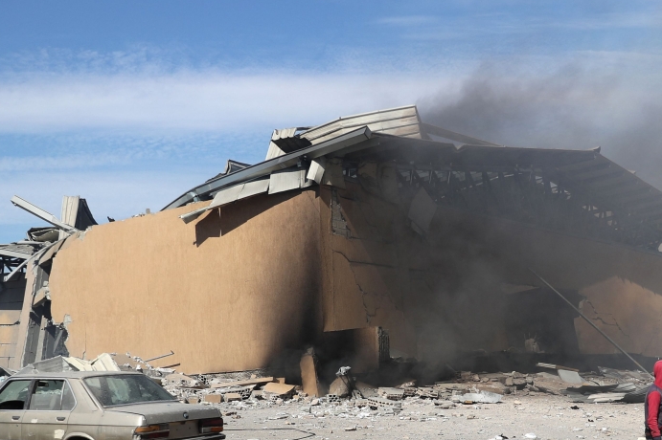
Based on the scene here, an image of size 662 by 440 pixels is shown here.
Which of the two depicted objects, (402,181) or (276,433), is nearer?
(276,433)

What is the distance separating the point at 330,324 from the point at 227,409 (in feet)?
10.2

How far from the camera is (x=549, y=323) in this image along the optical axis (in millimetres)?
24131

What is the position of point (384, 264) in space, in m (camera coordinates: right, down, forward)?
(1.25, 1.03, 18.79)

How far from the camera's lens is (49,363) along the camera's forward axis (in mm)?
17682

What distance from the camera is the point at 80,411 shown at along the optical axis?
8.58 meters

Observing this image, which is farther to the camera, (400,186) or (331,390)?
(400,186)

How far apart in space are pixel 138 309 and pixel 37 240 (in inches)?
253

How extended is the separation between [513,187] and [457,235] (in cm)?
349

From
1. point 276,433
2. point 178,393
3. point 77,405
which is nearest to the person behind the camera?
point 77,405

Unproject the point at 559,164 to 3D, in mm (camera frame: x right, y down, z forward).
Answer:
(6482, -1589, 22604)

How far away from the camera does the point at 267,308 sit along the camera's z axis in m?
16.9

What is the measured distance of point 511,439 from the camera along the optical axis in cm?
1145

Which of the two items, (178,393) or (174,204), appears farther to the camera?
(174,204)

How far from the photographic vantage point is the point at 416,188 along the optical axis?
20180 mm

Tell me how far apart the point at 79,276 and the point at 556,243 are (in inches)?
547

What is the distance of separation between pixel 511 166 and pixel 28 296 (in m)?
14.0

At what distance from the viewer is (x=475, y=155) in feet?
65.4

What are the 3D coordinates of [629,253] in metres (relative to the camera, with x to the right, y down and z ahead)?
(10.93, 1.21, 29.02)

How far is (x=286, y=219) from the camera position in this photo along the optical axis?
17049 mm

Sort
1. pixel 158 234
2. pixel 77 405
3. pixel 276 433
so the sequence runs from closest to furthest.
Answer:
pixel 77 405, pixel 276 433, pixel 158 234

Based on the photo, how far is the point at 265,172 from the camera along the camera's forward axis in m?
17.5

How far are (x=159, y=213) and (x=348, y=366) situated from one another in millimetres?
5855
